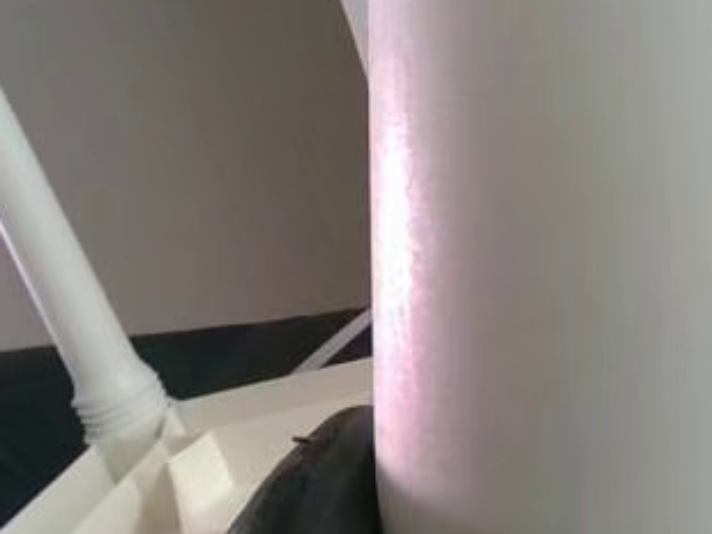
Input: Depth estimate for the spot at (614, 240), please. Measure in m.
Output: 0.061 metres
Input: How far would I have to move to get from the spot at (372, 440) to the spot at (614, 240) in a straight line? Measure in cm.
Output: 3.2 centimetres
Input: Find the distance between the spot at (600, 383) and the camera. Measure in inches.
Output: 2.4 inches
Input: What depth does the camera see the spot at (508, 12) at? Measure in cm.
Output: 6.3 centimetres
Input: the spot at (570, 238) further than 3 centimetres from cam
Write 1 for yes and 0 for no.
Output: 1
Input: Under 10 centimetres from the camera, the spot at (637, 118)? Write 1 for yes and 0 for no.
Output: 1
